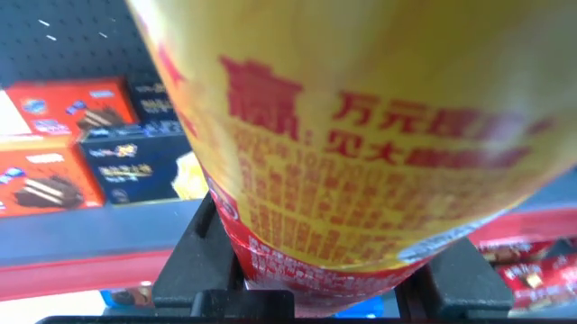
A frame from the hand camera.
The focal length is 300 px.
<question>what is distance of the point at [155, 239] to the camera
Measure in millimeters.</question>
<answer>344</answer>
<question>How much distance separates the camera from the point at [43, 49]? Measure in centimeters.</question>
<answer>44.6</answer>
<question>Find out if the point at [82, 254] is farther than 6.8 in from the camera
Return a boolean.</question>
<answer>True</answer>
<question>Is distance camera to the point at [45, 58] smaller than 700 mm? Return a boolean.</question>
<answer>True</answer>
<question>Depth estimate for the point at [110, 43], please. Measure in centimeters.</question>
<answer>45.4</answer>
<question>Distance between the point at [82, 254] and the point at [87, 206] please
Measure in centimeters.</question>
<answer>7.2</answer>
